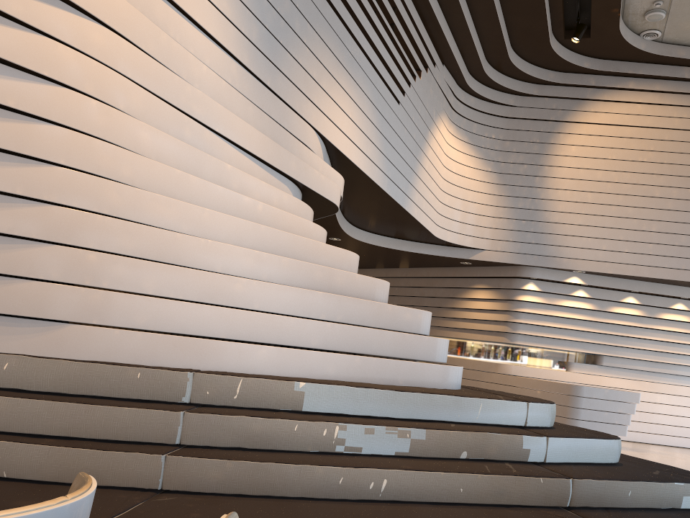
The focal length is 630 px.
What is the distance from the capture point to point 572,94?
1045 centimetres

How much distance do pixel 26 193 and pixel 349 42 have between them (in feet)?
12.6

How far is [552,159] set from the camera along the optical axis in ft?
34.2

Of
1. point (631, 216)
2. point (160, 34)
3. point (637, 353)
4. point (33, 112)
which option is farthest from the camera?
point (637, 353)

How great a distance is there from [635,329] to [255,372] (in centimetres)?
920

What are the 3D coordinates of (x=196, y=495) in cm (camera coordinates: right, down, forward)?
(-68, 107, 278)

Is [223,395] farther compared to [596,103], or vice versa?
[596,103]

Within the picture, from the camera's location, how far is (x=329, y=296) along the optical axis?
3.94 m

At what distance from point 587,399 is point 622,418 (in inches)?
25.1

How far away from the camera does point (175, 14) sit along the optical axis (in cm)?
369

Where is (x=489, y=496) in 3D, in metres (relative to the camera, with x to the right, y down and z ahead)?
(0.77, 1.25, 3.26)

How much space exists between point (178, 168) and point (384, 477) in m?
2.03

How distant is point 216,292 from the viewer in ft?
11.3

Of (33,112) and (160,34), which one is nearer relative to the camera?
(33,112)

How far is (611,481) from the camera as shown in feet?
11.7

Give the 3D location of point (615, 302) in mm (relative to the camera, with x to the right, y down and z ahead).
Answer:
(4524, 739, 10666)

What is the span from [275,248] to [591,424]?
7.70 metres

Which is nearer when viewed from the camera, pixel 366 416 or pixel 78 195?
pixel 78 195

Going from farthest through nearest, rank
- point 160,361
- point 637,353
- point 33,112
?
point 637,353
point 160,361
point 33,112

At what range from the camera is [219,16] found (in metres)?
4.06

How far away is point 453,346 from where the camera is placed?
12138mm

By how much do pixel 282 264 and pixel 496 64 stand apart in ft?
24.2

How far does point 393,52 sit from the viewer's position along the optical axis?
724 cm
